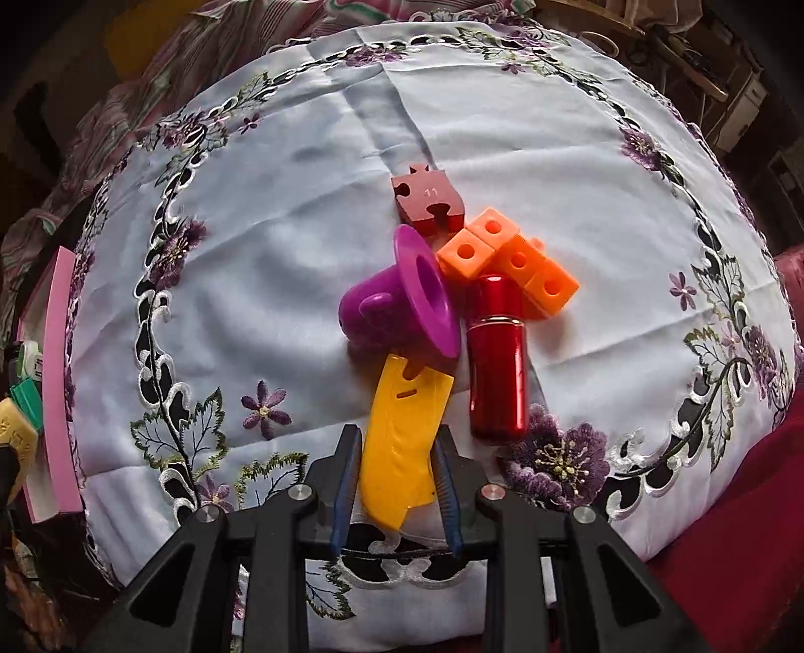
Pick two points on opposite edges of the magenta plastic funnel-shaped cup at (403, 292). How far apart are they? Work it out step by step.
Real span ~ 4.9 cm
Edge pixels: (397, 346), (411, 227)
Apparent span = sqrt((411 - 397)**2 + (346 - 227)**2) = 120 px
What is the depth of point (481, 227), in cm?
13.5
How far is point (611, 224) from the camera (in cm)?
15.0
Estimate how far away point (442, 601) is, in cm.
11.3
